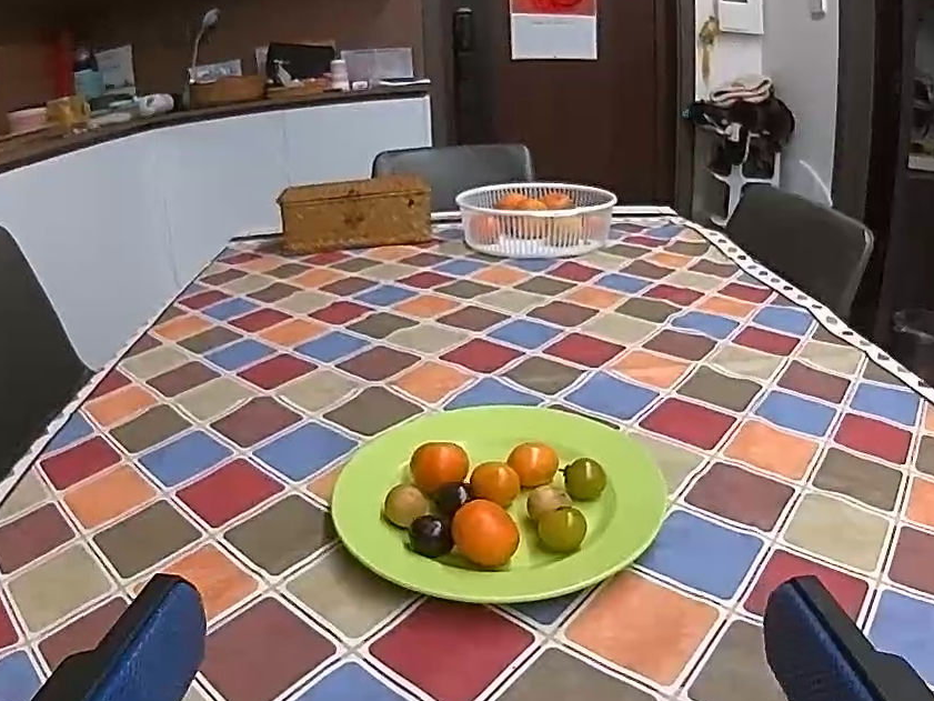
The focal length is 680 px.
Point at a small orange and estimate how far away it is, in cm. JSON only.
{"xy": [482, 531], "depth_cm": 38.4}
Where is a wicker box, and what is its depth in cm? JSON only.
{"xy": [371, 210], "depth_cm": 109.9}
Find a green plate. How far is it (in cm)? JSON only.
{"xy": [624, 521], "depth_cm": 42.2}
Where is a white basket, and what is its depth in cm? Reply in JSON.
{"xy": [494, 230], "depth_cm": 101.2}
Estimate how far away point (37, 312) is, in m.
1.080
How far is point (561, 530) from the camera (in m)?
0.400
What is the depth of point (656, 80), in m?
2.435
